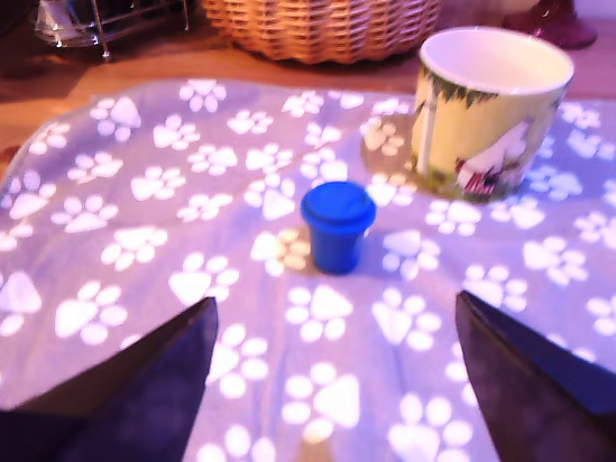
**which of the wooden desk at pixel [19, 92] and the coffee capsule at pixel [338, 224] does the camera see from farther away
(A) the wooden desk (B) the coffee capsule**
A

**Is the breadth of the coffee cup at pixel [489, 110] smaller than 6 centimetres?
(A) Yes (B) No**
B

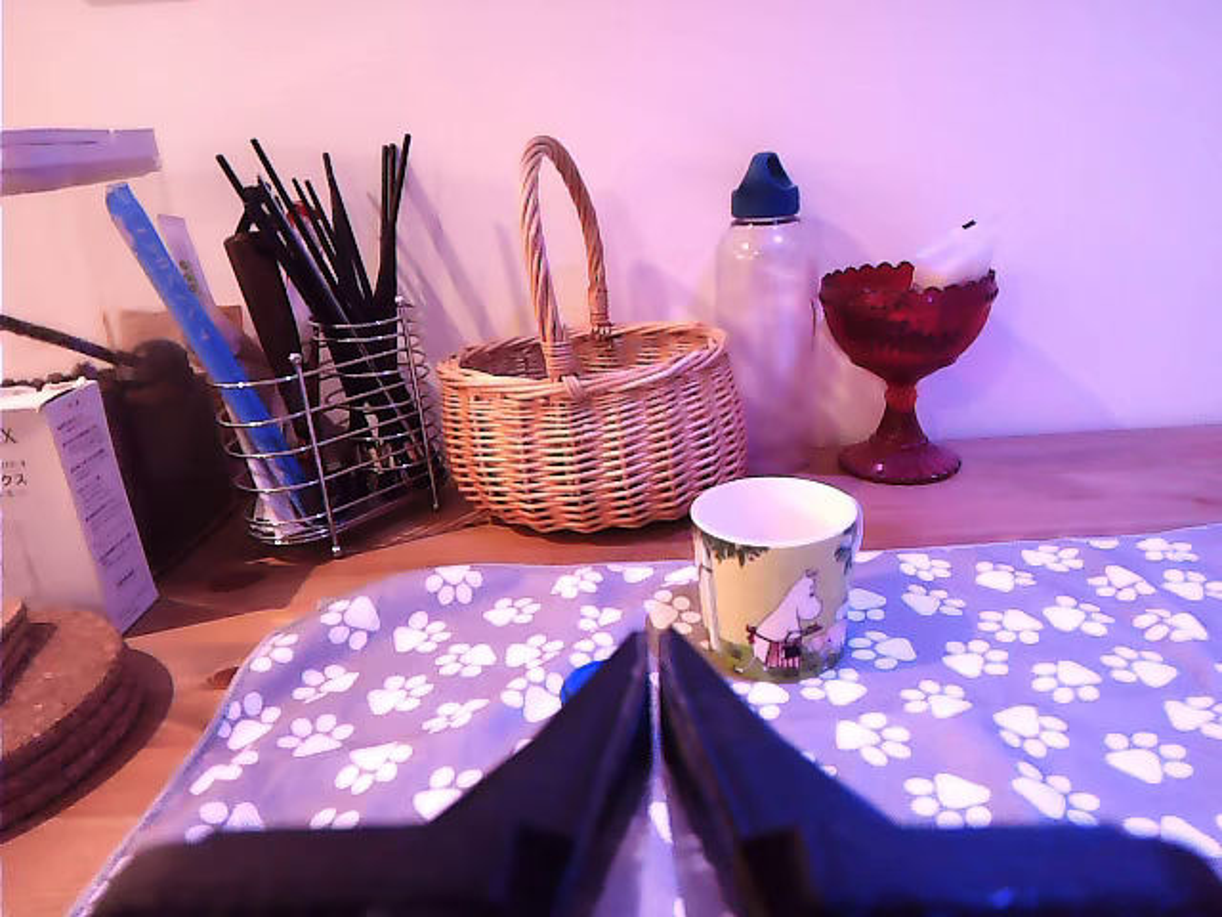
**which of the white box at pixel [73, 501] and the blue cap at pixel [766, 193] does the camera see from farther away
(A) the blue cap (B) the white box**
A

